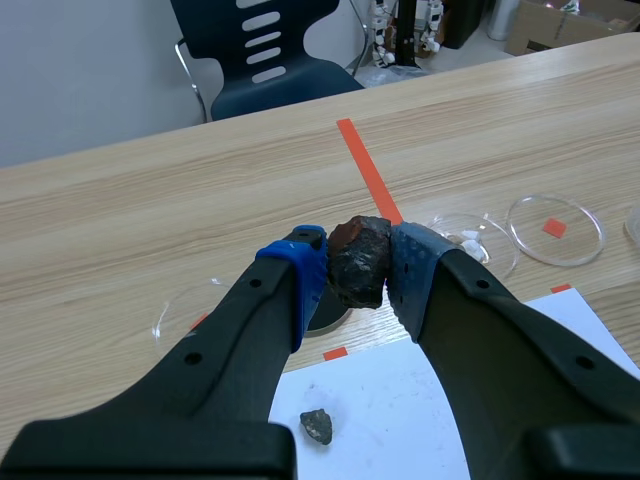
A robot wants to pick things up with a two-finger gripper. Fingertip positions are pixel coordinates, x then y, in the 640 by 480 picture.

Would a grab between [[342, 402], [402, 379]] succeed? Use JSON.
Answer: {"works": false, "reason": "misses"}

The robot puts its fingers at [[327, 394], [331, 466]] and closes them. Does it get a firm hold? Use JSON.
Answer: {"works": true}

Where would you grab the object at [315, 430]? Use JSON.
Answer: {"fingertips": [[292, 440], [344, 419]]}

